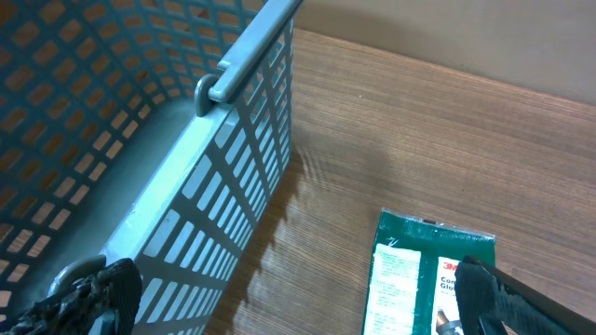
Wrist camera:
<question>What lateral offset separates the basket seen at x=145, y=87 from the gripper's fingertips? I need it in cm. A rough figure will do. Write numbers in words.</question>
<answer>Left by twenty-two centimetres.</answer>
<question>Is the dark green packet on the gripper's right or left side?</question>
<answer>Right.</answer>
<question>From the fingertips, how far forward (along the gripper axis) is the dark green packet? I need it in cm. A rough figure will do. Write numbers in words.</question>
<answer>Twenty-two centimetres.</answer>
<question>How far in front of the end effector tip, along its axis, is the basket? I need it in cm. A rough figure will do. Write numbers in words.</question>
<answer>Thirty-seven centimetres.</answer>
